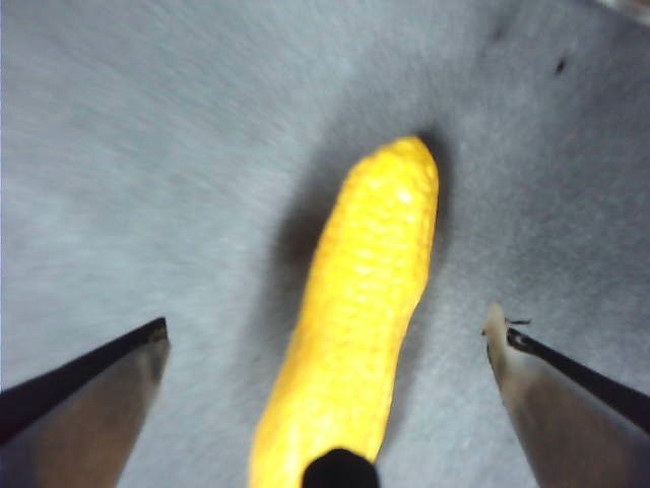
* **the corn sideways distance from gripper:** Right: 9 mm.
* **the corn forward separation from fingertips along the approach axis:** 8 mm.
